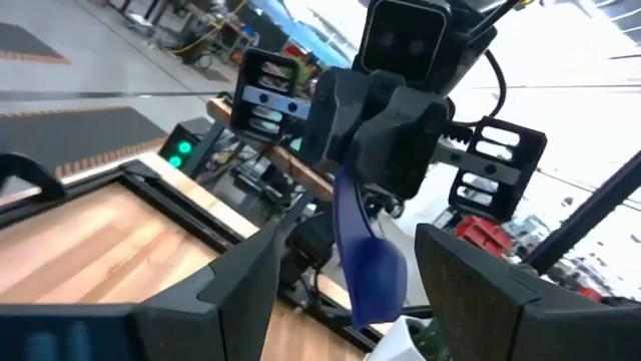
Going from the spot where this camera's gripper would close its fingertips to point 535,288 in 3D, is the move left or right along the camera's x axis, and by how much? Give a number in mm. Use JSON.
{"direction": "right", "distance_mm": 32}

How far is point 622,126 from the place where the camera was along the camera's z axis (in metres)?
3.09

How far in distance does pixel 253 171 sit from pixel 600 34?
3082 millimetres

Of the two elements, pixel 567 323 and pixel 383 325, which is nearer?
pixel 567 323

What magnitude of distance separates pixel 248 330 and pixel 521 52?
4.28m

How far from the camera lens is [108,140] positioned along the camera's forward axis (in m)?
2.26

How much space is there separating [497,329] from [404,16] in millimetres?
184

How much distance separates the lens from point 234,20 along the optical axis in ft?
16.92

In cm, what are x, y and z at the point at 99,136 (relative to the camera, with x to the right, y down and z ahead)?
(-155.1, -32.2, 223.7)

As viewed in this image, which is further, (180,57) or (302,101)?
(180,57)

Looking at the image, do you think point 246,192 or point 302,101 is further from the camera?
point 246,192

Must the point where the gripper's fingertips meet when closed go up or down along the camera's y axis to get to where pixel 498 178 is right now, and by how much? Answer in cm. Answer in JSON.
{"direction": "up", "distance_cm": 2.1}

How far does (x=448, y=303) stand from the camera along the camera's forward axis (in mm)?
85

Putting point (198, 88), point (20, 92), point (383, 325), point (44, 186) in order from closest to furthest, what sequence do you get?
point (44, 186), point (383, 325), point (20, 92), point (198, 88)

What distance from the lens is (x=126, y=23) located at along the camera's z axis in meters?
4.98

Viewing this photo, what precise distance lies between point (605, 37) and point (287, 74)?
135.08 inches

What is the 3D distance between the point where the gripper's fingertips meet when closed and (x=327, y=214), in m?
0.54

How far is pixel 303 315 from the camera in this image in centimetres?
64.6

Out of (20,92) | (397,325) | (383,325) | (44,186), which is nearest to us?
(44,186)

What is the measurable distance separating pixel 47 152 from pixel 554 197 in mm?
4666

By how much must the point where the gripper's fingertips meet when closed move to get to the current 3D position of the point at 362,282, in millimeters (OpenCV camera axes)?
(12, 36, 70)

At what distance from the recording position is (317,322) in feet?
2.15

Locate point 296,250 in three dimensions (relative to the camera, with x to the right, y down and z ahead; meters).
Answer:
(-0.050, 0.130, 0.634)

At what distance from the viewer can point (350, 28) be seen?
15.942 ft

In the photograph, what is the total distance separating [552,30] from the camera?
2961 millimetres

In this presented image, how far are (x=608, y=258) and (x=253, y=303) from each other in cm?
450.8

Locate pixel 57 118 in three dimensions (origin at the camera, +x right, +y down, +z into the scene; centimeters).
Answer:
(-172.3, -41.8, 208.7)
